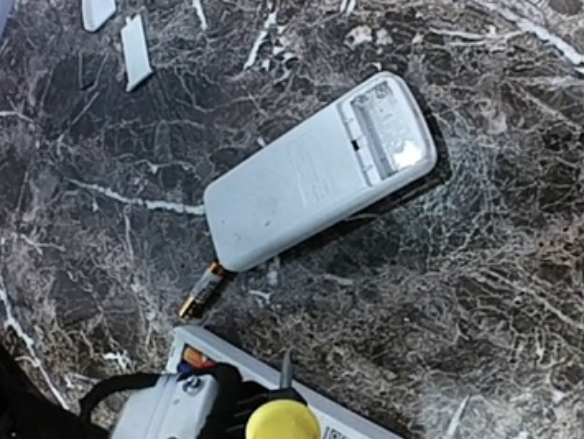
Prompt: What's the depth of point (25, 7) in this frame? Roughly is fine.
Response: 55 centimeters.

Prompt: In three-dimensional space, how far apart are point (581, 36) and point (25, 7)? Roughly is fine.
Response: 56 centimeters.

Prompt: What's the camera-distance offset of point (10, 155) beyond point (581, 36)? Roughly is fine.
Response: 29 centimeters.

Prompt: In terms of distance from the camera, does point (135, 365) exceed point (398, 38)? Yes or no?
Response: Yes.

